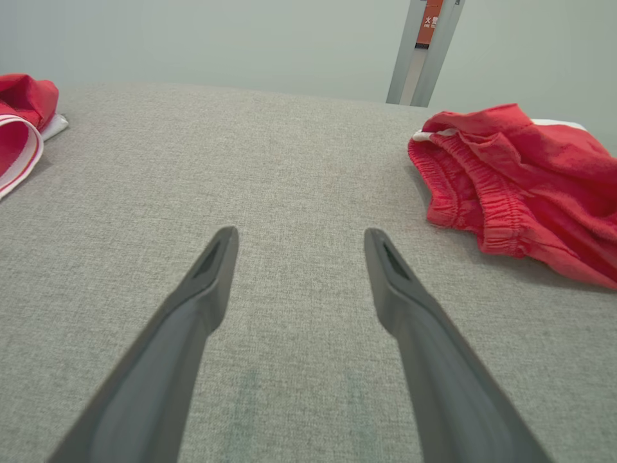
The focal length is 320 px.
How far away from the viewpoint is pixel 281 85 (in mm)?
685

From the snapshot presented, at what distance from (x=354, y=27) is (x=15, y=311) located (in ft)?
2.261

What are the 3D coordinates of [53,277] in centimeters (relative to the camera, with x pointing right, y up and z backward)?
(-14.8, -2.7, -17.1)

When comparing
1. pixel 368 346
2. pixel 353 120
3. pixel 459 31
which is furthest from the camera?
pixel 459 31

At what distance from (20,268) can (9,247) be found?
2.2cm

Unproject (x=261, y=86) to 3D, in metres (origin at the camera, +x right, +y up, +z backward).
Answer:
(-0.104, 0.326, -0.685)

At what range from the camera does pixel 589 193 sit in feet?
0.587

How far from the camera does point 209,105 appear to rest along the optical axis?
347mm

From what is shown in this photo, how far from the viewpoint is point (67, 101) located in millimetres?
337

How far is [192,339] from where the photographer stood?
0.070 metres

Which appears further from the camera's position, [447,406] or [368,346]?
[368,346]

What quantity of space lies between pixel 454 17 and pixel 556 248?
2.008ft

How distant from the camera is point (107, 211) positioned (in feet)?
0.685

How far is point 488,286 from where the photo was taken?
196 millimetres

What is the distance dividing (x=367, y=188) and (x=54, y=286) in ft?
0.718

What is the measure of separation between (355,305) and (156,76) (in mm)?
726

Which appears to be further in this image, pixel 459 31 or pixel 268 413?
pixel 459 31

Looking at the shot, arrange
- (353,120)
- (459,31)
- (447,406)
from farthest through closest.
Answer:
1. (459,31)
2. (353,120)
3. (447,406)

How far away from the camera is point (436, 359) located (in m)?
0.065

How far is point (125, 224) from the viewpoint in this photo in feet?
0.663

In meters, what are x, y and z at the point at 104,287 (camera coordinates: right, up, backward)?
(-0.115, -0.032, -0.171)

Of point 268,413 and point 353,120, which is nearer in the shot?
point 268,413

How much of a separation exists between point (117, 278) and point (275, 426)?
0.118 metres
